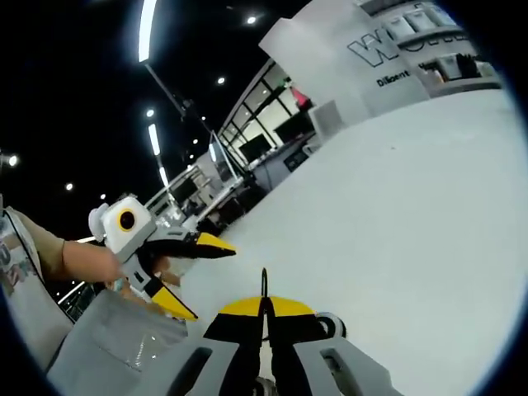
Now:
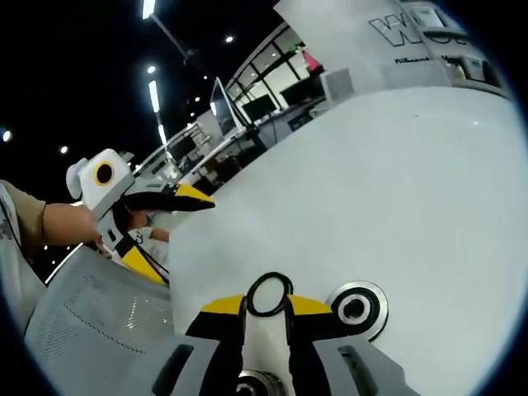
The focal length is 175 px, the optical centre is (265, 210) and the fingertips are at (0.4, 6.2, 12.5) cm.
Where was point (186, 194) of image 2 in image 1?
[207, 242]
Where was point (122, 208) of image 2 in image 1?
[146, 253]
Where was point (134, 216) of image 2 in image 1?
[158, 261]
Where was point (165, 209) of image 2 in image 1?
[187, 255]
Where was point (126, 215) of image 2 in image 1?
[150, 259]
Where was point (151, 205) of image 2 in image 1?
[174, 251]
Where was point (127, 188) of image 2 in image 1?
[149, 235]
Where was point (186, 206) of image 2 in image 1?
[207, 254]
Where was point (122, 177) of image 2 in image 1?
[144, 224]
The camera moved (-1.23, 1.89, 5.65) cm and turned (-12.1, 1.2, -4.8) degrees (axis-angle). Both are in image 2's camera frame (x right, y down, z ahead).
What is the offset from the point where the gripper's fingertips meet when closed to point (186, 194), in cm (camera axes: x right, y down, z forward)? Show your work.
Match in image 1: (207, 242)
Lens distortion: too large to triangulate
Estimated depth ≈ 17.9 cm
Right of the camera ≈ -8.7 cm
Down from the camera ≈ -1.8 cm
From the fingertips = (right, down, depth) - fingertips = (-8.7, -1.8, 17.9) - (0.4, 6.2, 12.5) = (-9.1, -8.0, 5.4) cm
Is that point where the fingertips would close? no
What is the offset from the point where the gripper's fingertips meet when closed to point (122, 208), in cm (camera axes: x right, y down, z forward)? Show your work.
Match in image 1: (146, 253)
Lens distortion: too large to triangulate
Estimated depth ≈ 17.8 cm
Right of the camera ≈ -19.4 cm
Down from the camera ≈ -0.3 cm
From the fingertips = (right, down, depth) - fingertips = (-19.4, -0.3, 17.8) - (0.4, 6.2, 12.5) = (-19.8, -6.5, 5.3) cm
Is that point where the fingertips would close? no
